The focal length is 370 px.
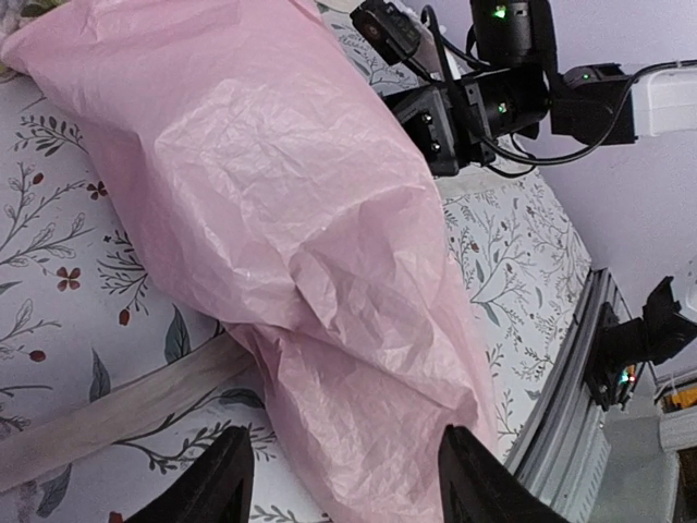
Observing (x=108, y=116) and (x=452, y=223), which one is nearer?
(x=108, y=116)

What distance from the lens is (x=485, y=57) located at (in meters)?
0.260

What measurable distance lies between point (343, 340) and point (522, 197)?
41.6cm

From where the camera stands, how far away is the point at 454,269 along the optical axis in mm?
182

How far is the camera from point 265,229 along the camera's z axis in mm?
136

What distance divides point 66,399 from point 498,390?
300 millimetres

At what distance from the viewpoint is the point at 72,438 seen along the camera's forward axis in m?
0.122

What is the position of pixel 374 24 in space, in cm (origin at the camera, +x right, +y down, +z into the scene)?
(2.1, -16.8, 23.1)

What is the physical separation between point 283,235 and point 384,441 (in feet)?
0.326

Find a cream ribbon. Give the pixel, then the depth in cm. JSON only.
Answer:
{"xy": [120, 409], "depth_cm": 14.0}

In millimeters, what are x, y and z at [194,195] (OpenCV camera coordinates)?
(-51, -21, 118)

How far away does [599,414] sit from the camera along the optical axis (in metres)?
0.360

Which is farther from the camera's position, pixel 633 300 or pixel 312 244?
pixel 633 300

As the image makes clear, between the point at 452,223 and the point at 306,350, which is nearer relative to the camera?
the point at 306,350

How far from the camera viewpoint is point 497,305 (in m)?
0.325

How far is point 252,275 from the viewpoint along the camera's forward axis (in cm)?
13.1

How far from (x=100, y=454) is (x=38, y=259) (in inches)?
3.93

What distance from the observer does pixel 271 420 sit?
162mm
